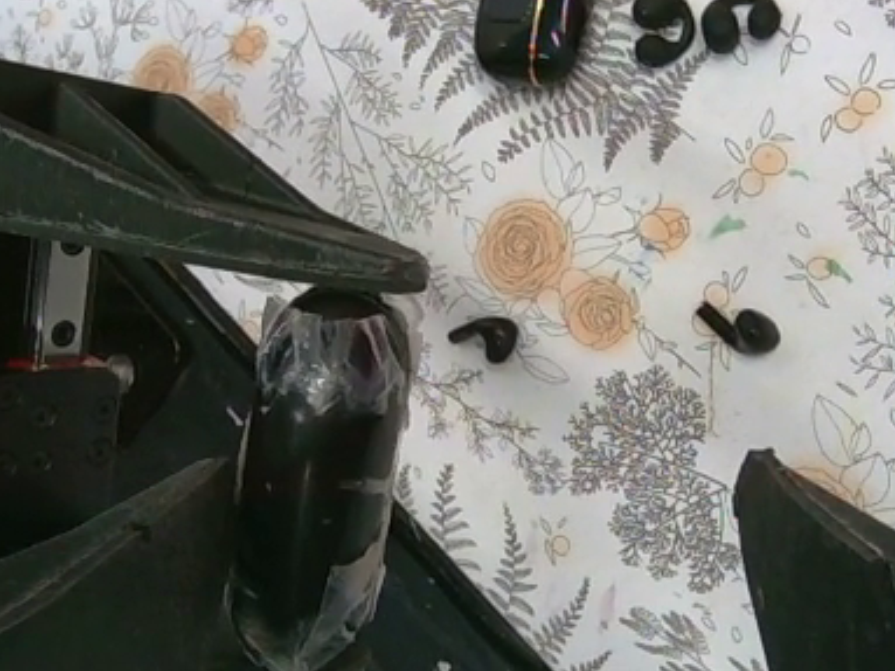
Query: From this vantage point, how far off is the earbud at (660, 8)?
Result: 13 in.
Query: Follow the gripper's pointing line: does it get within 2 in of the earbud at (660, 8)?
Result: No.
